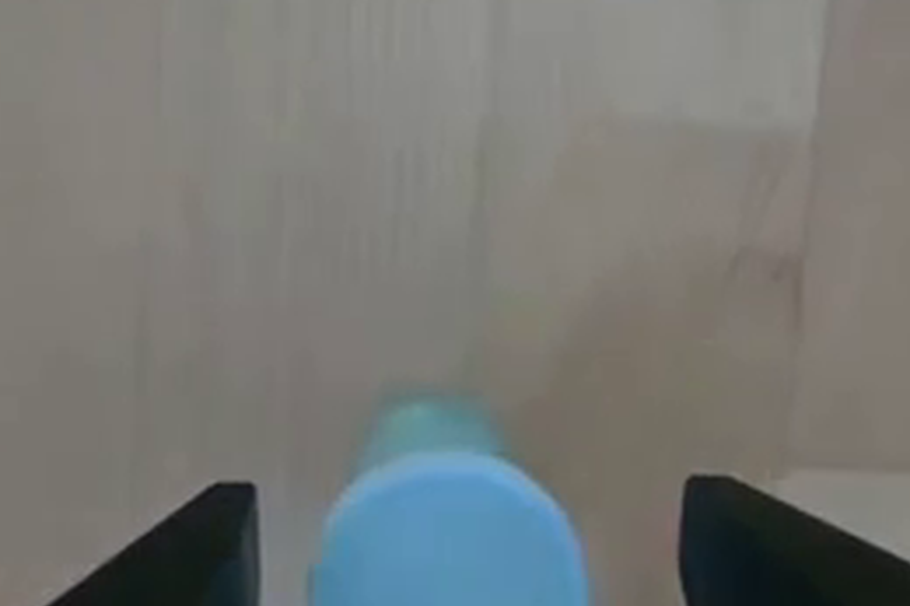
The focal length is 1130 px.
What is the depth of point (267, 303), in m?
0.162
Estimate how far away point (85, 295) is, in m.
0.162
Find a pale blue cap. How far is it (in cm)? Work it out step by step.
Pixel: (453, 576)
Edge pixels: (313, 593), (586, 593)
Span in pixels = 586 - 313 = 273 px
True span ≈ 2.4 cm
Distance from the camera = focal length · true span / span in pixels = 1130 · 2.4 / 273 = 9.9 cm
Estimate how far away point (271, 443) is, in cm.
16.4
